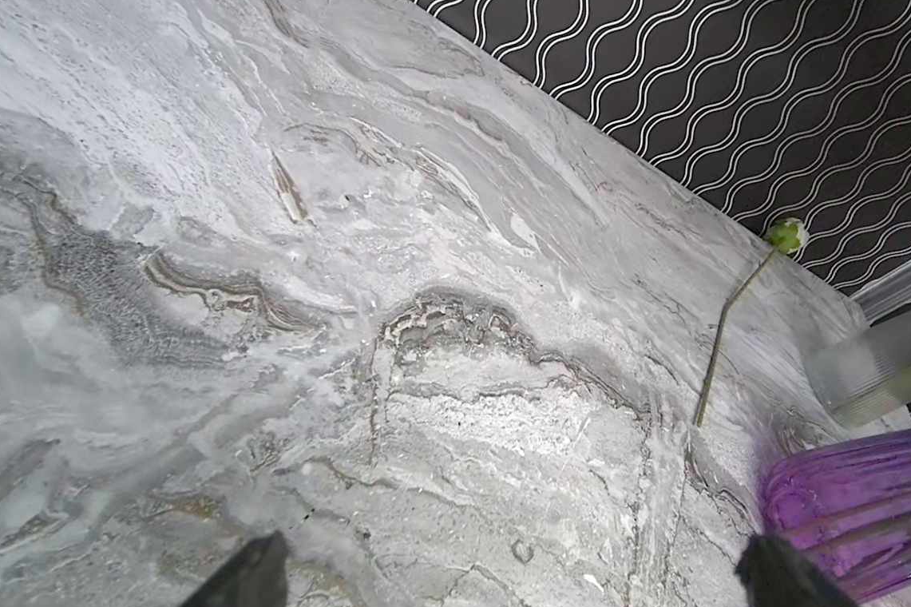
Q: quick check: the vase seen at (901, 505) left or right of the tool tip
Answer in a sentence.
A: The lateral correction needed for the vase seen at (901, 505) is to the right.
Q: how far ahead of the gripper tips is the green stem seen at (703, 385) along its axis
Use centimetres. Answer in a sentence.
A: Counting only the direction the gripper points, the green stem seen at (703, 385) is ahead of the jaw tips by 32.9 cm.
Q: How much do the fingers need to go left or right to get in line with the green stem seen at (703, 385)? Use centimetres. Answer in a sentence.
A: Centering the tool tip on the green stem seen at (703, 385) calls for a sideways translation of 17.1 cm to the right.
